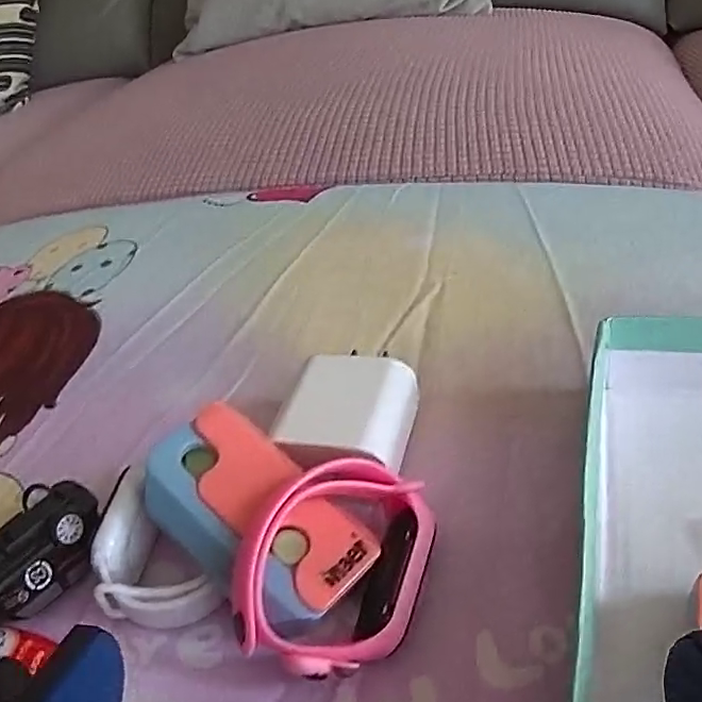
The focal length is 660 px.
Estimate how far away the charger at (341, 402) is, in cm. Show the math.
Real size ~ 4.2 cm
Edges: (291, 392), (414, 417)
Apparent size = sqrt((414 - 291)**2 + (417 - 392)**2) = 126 px
Distance = focal length * real size / apparent size = 660 * 4.2 / 126 = 22.0 cm
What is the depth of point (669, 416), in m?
0.208
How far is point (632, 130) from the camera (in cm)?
40.1
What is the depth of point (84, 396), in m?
0.268
